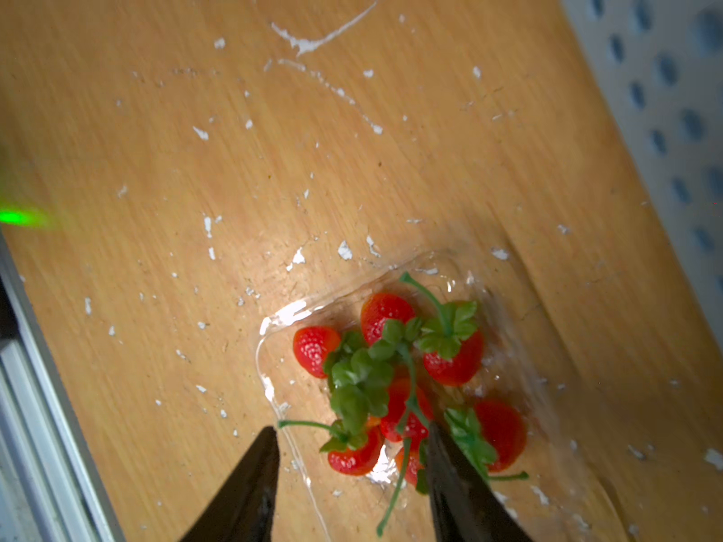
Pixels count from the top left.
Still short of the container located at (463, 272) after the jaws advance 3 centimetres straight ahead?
yes
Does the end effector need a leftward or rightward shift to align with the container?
right
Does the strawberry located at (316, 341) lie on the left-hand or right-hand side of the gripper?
left
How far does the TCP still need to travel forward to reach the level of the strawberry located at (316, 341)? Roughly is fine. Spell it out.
five centimetres
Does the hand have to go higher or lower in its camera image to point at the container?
up
